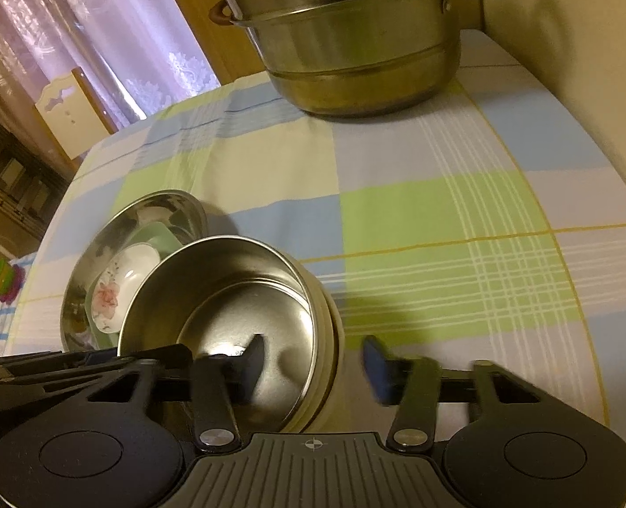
### Based on this photo, what's the distance between pixel (x=158, y=383) and pixel (x=394, y=126), in centimetres? No need to be exact. Leave out the unit.
34

### How far from the camera would you say pixel (x=196, y=32) is, in centimetres? No need to be exact. Leave out the unit.
47

### Work out which of pixel (x=201, y=28) and pixel (x=160, y=34) is closer to the camera.
pixel (x=201, y=28)

### Work out how far pixel (x=158, y=383) is from the camera's viewpoint. (in centimetres) No need to be exact. Leave out the unit.
8

